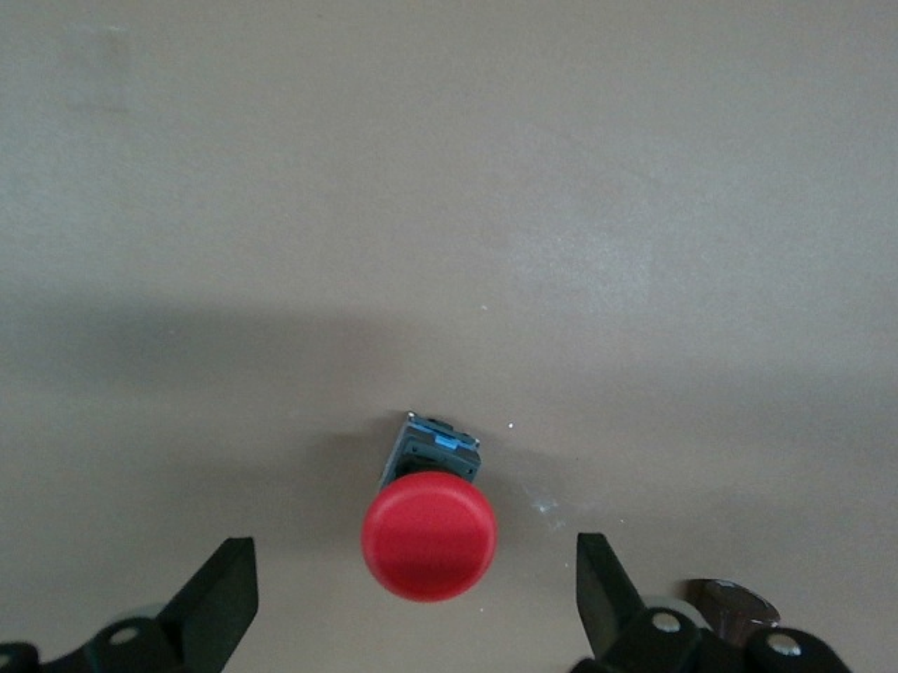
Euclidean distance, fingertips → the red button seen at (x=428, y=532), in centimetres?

0.8

